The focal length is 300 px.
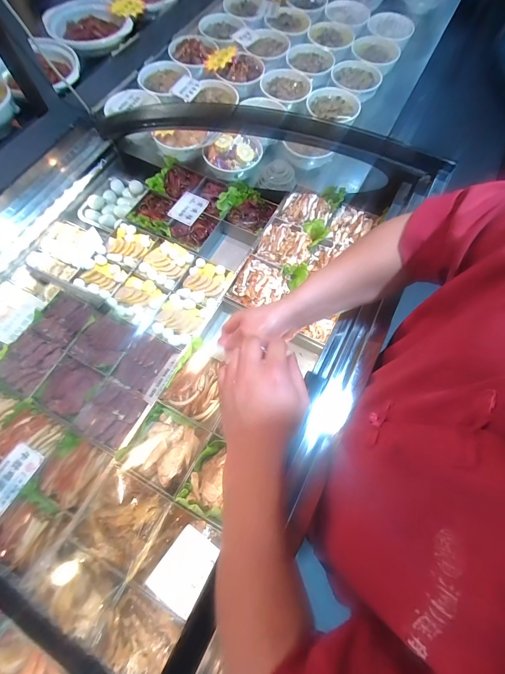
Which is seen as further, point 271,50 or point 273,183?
point 271,50

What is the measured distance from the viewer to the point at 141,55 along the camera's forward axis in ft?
3.33

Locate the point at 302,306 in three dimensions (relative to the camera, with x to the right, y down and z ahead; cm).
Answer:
(7.0, -4.2, 41.8)

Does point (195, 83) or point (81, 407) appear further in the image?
point (195, 83)

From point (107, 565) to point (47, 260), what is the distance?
80.9 cm

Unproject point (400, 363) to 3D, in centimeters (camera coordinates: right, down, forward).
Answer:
(17.5, 3.1, 35.5)

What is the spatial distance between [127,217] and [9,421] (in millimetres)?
591

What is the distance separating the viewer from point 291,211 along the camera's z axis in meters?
0.74

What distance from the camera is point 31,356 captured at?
0.69m

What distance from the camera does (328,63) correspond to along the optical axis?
112.7 cm

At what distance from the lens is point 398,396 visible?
12.33 inches

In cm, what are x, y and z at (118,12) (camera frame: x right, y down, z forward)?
(-44.7, -108.3, 100.1)

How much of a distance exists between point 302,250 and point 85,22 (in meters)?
1.16

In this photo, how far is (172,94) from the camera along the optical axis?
3.286 ft

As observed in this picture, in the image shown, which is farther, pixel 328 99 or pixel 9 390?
pixel 328 99

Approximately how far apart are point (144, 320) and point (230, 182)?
0.49 metres

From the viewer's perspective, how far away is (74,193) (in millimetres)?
966

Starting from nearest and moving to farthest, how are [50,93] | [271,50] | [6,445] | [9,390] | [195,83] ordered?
1. [6,445]
2. [9,390]
3. [50,93]
4. [195,83]
5. [271,50]

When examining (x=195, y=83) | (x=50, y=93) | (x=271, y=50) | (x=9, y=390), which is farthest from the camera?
(x=271, y=50)

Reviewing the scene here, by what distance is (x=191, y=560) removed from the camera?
45.3 cm

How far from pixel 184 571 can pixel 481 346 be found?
19.51 inches

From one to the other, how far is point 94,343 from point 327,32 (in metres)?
1.52

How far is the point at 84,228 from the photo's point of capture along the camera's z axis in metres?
0.94
